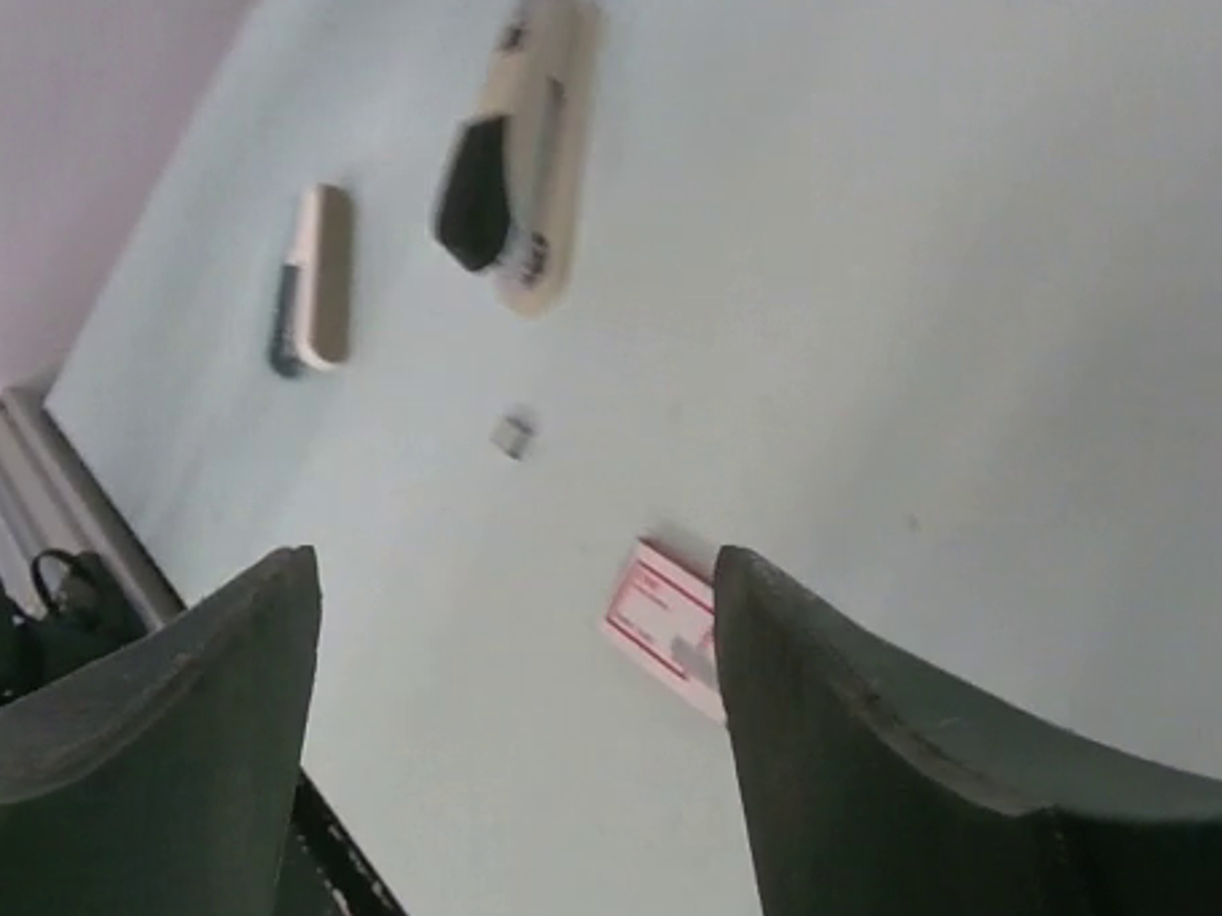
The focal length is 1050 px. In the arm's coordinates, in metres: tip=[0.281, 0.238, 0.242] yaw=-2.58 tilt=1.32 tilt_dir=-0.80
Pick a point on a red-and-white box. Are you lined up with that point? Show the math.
Red-and-white box: pixel (662, 605)
Where the gripper would land if it went straight down: (985, 706)
Offset right in the picture ≈ -0.103 m
Offset up in the picture ≈ 0.042 m
Picture right, in the arm's axes = (cos(yaw), sin(yaw)) = (cos(-2.58), sin(-2.58)) = (-0.846, -0.533)
Picture up, in the arm's axes = (-sin(yaw), cos(yaw)) = (0.533, -0.846)
Move = offset right · picture right + offset up · picture up = -0.103 · (-0.846, -0.533) + 0.042 · (0.533, -0.846) = (0.110, 0.019) m
Goal = tip + move = (0.281, 0.238) + (0.110, 0.019) = (0.391, 0.257) m
Length of the move = √(0.110² + 0.019²) = 0.112 m
Lined up (within 0.02 m)? 0.112 ≥ 0.02, so no
